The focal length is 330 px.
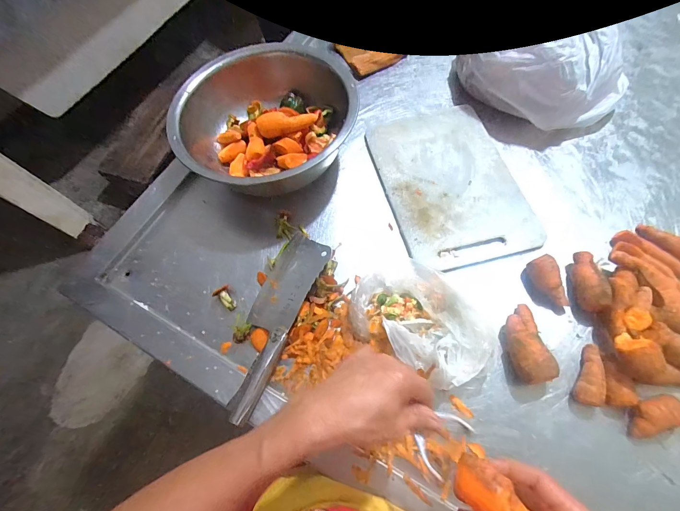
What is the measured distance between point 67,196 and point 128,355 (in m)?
0.840

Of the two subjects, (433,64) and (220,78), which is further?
(433,64)

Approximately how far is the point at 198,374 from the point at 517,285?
531mm

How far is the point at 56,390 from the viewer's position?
1.153 metres

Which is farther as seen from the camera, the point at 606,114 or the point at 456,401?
the point at 606,114

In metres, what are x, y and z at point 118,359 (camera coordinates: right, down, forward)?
(-0.833, 0.391, 1.232)

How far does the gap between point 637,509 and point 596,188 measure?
497 mm

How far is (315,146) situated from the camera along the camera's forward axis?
0.652 metres

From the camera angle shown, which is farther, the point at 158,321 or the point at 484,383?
the point at 158,321

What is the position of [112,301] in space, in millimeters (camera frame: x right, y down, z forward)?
(-391, 79, 562)

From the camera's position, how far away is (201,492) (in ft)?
0.849

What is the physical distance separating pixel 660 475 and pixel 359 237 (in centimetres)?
57.8

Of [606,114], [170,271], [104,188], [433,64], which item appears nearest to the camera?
[170,271]

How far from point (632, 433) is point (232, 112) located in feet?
2.918

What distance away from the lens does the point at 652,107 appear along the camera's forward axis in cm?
67.3

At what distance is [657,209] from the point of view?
0.582 m

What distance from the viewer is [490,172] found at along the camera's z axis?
620 millimetres

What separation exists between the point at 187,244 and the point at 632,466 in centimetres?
76.1

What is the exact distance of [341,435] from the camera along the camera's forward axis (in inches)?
10.91

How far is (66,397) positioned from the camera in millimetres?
1158

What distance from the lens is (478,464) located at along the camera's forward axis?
310mm

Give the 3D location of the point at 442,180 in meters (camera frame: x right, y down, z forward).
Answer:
(0.195, -0.142, 0.619)

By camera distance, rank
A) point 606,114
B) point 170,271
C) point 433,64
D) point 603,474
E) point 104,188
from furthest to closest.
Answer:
point 104,188 > point 433,64 > point 606,114 > point 170,271 > point 603,474
